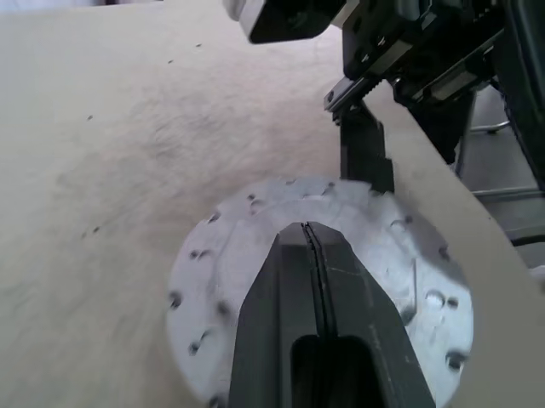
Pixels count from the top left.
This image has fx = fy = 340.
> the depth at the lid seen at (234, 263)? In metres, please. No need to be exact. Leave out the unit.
0.11
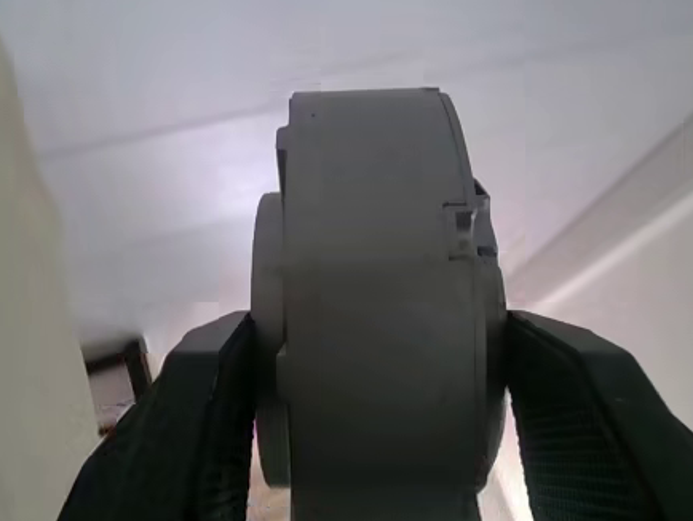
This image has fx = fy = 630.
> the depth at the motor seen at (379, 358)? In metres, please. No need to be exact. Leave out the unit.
0.09
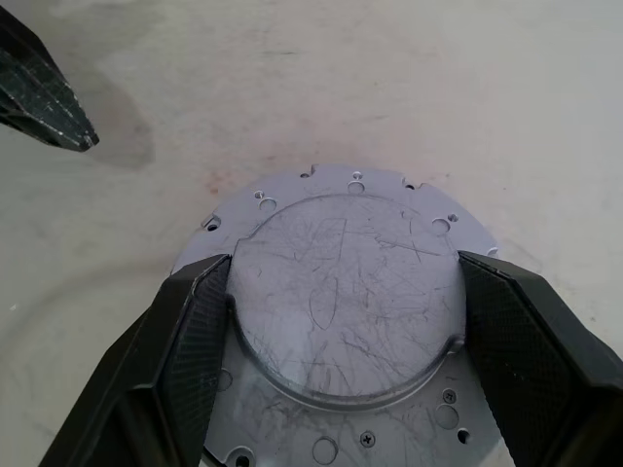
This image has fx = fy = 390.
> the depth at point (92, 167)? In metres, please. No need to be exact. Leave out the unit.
0.16
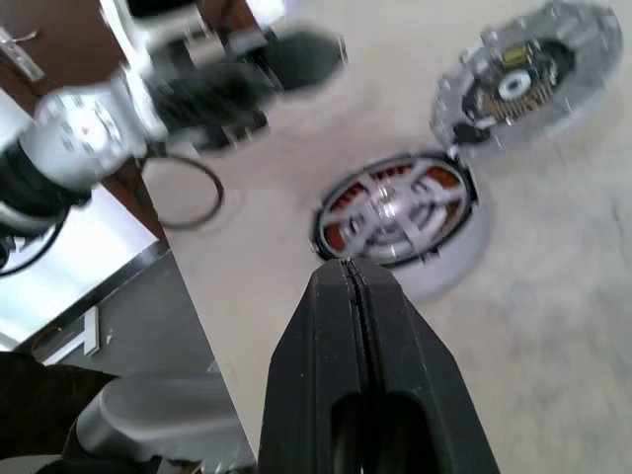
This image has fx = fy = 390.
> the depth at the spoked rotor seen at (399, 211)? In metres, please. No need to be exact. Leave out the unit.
0.21
